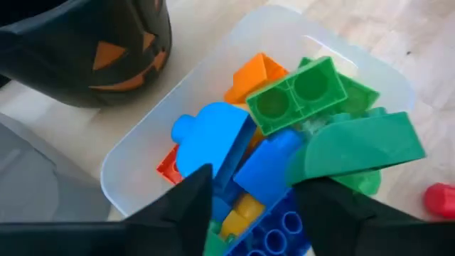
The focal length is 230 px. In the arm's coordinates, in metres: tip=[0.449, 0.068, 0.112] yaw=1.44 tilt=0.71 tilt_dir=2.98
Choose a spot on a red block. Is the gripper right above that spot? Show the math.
Red block: pixel (439, 193)
Spot straight below the gripper: (243, 183)
Offset right in the image ≈ 0.172 m
Offset up in the image ≈ -0.002 m
Image right, in the arm's axes = (cos(yaw), sin(yaw)) = (cos(1.44), sin(1.44)) = (0.130, 0.991)
Image up, in the arm's axes = (-sin(yaw), cos(yaw)) = (-0.991, 0.130)
Move = offset right · image right + offset up · image up = 0.172 · (0.130, 0.991) + (-0.002) · (-0.991, 0.130) = (0.024, 0.170) m
Target = tip + move = (0.449, 0.068) + (0.024, 0.170) = (0.473, 0.238) m
Distance to move = √(0.024² + 0.170²) = 0.172 m
Lined up (within 0.02 m)? 0.172 ≥ 0.02, so no
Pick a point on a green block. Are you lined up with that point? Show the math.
Green block: pixel (308, 91)
Spot straight below the gripper: (243, 183)
Offset right in the image ≈ 0.044 m
Offset up in the image ≈ 0.057 m
Image right, in the arm's axes = (cos(yaw), sin(yaw)) = (cos(1.44), sin(1.44)) = (0.130, 0.991)
Image up, in the arm's axes = (-sin(yaw), cos(yaw)) = (-0.991, 0.130)
Move = offset right · image right + offset up · image up = 0.044 · (0.130, 0.991) + 0.057 · (-0.991, 0.130) = (-0.051, 0.051) m
Target = tip + move = (0.449, 0.068) + (-0.051, 0.051) = (0.398, 0.119) m
Distance to move = √((-0.051)² + 0.051²) = 0.072 m
Lined up (within 0.02 m)? 0.072 ≥ 0.02, so no
